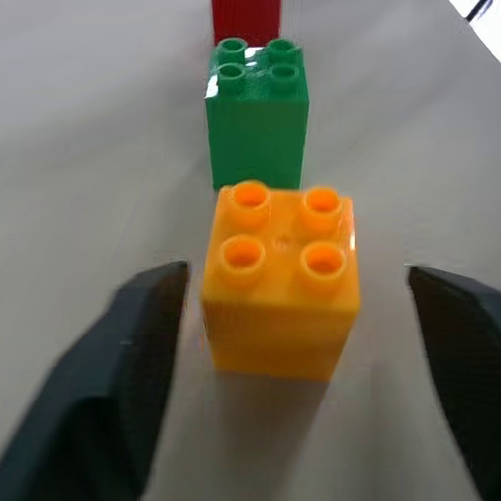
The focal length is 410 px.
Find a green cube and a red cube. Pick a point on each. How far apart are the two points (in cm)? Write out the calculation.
Green cube: pixel (257, 101), depth ≈ 12.8 cm
Red cube: pixel (262, 28), depth ≈ 20.0 cm
Difference in the image plane ≈ 6.3 cm
Depth difference = 20.0 − 12.8 = 7.2 cm
Straight-line distance = √(difference in the image plane² + depth difference²) = √(6.3² + 7.2²) = 9.6 cm
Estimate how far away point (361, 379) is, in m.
0.107
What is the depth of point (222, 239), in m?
0.094
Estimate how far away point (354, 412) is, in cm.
10.3
